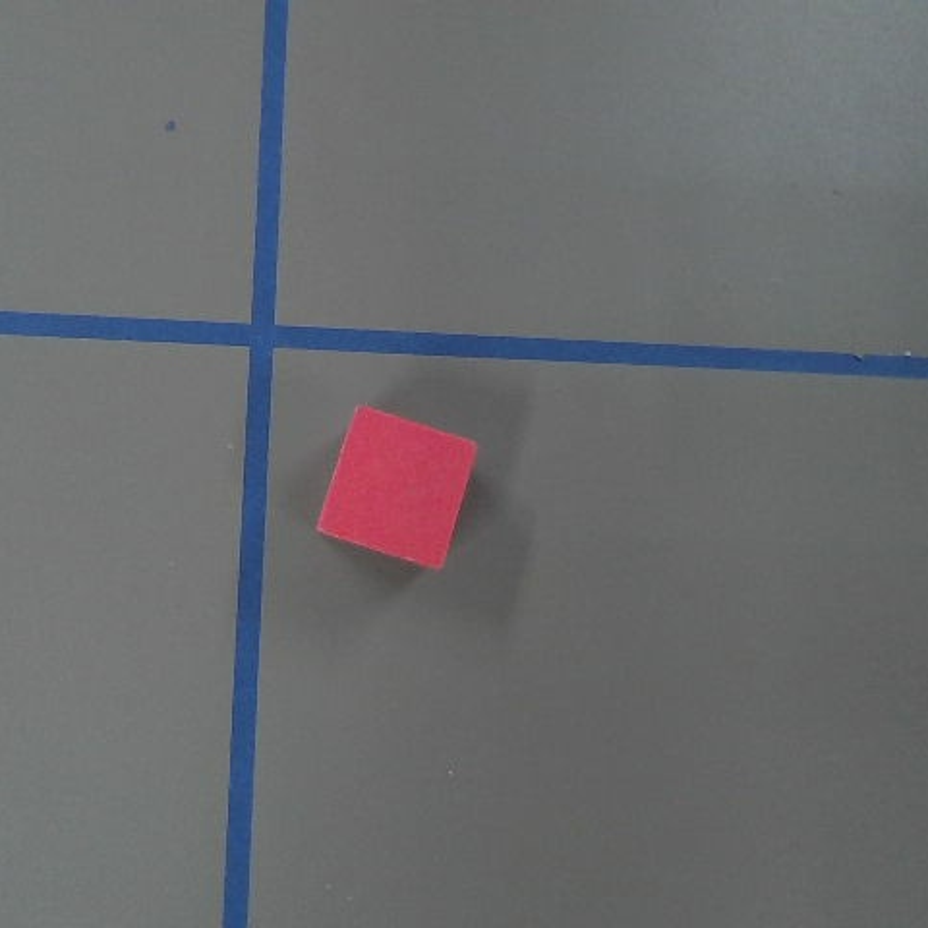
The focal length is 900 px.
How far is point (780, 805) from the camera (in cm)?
39.1
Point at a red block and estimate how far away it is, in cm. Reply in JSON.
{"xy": [405, 472], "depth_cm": 33.9}
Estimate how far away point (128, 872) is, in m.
0.37
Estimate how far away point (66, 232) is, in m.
0.39
